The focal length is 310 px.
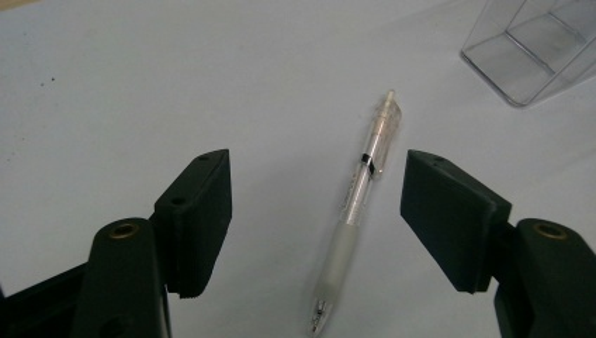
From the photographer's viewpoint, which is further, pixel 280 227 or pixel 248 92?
pixel 248 92

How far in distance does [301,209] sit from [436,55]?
15.0 cm

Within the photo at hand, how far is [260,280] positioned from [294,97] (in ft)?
0.39

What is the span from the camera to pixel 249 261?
6.39 inches

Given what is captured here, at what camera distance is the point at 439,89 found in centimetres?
20.5

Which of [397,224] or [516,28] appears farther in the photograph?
[516,28]

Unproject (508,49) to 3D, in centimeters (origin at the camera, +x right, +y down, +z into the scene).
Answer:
(15.1, -8.6, 21.8)

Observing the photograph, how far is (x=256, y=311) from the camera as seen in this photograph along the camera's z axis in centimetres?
15.1

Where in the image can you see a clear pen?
[356, 204]

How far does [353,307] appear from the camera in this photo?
0.491 ft

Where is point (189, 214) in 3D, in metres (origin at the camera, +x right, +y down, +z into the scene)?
(-0.024, 0.010, 0.068)

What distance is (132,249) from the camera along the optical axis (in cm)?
6.2

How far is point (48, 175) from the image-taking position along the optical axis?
0.627ft

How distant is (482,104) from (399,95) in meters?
0.05

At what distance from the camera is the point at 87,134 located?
0.667 feet

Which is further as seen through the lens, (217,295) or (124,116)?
(124,116)

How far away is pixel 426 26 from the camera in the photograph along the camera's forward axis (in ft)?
0.76

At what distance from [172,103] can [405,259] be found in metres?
0.18
